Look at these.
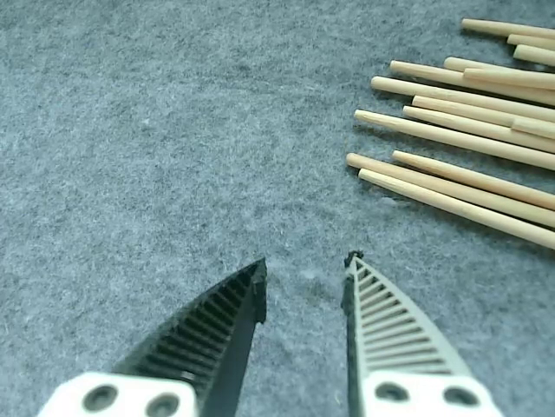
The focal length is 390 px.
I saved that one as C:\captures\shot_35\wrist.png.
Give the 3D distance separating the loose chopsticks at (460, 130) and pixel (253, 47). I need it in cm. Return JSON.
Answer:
{"result_cm": 11.5}
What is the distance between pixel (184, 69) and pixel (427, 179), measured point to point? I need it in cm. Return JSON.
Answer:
{"result_cm": 14.5}
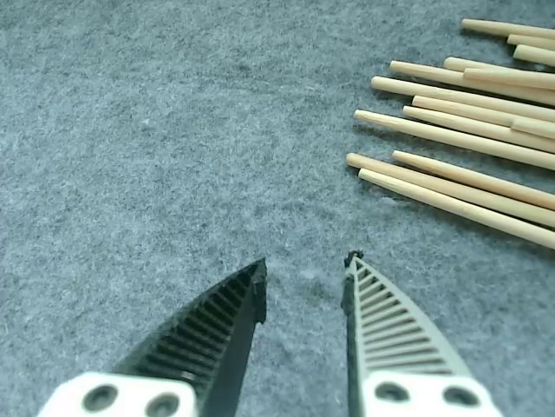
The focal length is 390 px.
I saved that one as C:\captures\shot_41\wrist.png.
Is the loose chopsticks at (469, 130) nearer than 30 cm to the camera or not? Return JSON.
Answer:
{"result": true}
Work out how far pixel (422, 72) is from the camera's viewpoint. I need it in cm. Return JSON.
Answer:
{"result_cm": 17.5}
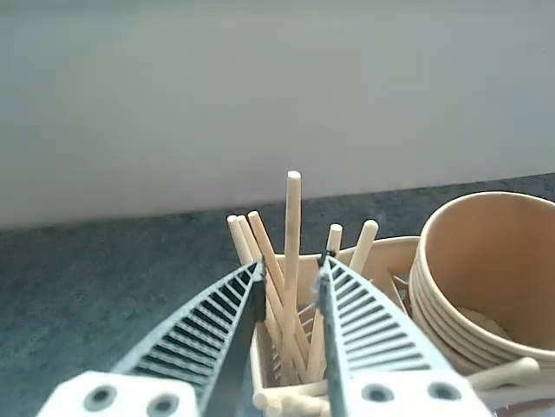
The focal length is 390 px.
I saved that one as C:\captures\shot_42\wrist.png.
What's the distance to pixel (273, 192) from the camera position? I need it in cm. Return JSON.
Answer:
{"result_cm": 43.3}
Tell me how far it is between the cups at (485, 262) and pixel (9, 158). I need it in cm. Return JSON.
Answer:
{"result_cm": 39.8}
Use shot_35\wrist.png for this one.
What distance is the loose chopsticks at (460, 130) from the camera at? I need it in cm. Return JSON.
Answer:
{"result_cm": 16.4}
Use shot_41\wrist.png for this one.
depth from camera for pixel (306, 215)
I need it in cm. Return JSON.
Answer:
{"result_cm": 17.2}
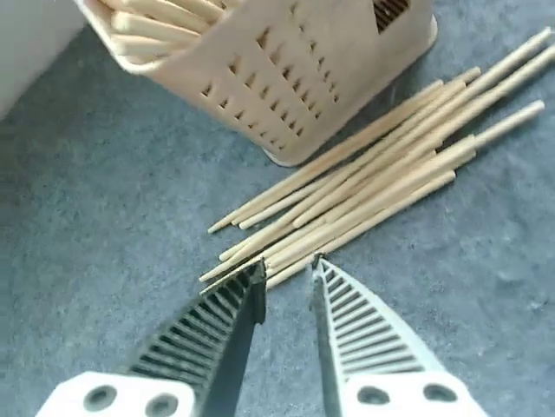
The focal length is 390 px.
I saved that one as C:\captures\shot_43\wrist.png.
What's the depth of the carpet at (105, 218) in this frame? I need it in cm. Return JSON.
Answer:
{"result_cm": 34.5}
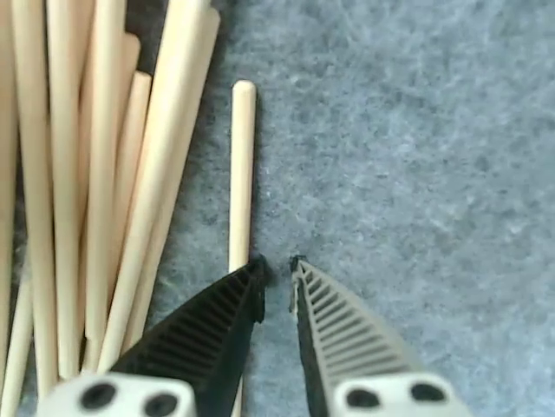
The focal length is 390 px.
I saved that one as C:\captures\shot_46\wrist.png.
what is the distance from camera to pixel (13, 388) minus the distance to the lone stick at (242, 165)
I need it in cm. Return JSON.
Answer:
{"result_cm": 3.7}
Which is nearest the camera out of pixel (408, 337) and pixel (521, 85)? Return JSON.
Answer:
{"result": "pixel (521, 85)"}
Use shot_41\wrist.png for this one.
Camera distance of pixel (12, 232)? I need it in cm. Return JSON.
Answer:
{"result_cm": 21.2}
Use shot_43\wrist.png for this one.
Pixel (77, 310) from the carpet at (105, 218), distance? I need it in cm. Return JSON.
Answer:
{"result_cm": 8.3}
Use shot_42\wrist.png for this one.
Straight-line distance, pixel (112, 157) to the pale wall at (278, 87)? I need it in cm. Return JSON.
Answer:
{"result_cm": 17.2}
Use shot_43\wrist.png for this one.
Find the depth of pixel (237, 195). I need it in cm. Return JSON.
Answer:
{"result_cm": 29.8}
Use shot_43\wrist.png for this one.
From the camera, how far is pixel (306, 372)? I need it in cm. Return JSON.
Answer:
{"result_cm": 26.0}
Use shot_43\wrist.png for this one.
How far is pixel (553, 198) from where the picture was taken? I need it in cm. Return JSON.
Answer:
{"result_cm": 22.1}
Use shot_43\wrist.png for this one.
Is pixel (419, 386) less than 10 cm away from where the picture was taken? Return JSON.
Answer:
{"result": true}
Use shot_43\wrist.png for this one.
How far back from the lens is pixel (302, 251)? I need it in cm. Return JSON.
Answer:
{"result_cm": 26.6}
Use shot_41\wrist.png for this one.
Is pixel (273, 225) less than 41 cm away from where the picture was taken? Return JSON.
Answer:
{"result": true}
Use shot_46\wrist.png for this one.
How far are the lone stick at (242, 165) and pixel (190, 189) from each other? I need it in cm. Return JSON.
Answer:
{"result_cm": 1.8}
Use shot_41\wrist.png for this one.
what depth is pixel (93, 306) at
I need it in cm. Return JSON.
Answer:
{"result_cm": 18.4}
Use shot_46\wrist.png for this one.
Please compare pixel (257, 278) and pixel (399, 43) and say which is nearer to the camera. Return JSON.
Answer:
{"result": "pixel (399, 43)"}
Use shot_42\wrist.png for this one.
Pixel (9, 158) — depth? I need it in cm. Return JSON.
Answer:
{"result_cm": 36.5}
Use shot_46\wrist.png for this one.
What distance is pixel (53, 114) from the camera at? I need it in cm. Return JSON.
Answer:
{"result_cm": 9.2}
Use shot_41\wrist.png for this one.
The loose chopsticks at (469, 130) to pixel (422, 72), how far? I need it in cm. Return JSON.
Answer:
{"result_cm": 3.4}
